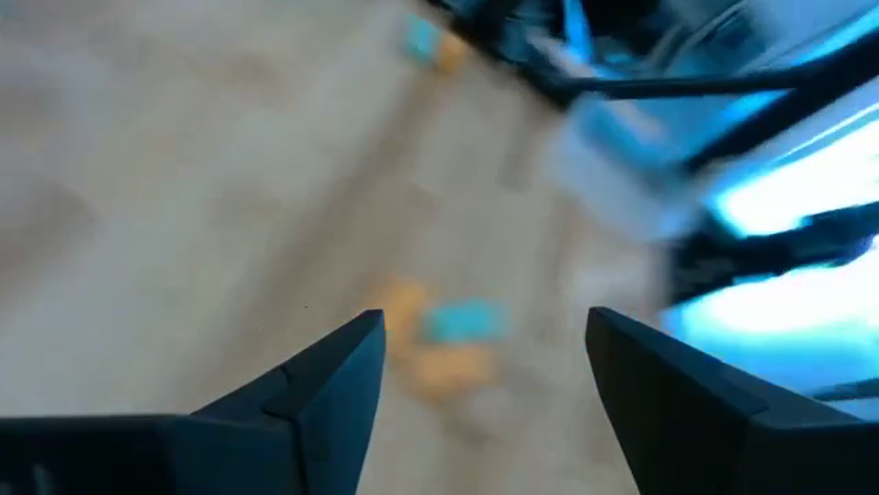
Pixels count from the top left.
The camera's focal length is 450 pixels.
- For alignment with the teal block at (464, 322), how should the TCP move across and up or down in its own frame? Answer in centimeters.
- Shift 0.6 cm to the right and 11.9 cm down.
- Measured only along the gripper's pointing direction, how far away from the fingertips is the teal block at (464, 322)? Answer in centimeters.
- Close to 22.0 cm.
